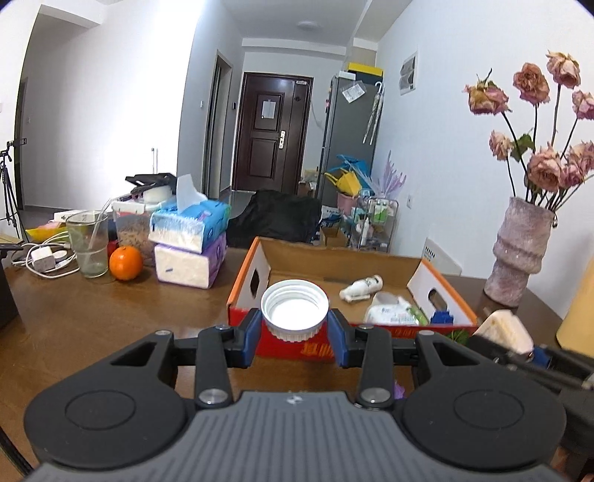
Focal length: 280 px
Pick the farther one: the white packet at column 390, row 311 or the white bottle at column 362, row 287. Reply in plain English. Comparing how far the white packet at column 390, row 311 and the white bottle at column 362, row 287 are from the camera, the farther is the white bottle.
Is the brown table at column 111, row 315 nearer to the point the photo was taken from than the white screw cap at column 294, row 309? No.
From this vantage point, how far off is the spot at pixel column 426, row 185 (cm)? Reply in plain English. In this image, the depth of the spot at pixel column 426, row 185 is roughly 156.6 cm.
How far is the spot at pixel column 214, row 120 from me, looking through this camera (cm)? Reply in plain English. Seen from the camera, the spot at pixel column 214, row 120 lies at a depth of 356.6 cm.
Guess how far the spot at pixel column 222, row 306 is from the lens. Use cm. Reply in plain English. The estimated depth of the spot at pixel column 222, row 306 from the camera is 40.5 cm.
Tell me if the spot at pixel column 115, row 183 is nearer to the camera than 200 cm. No.
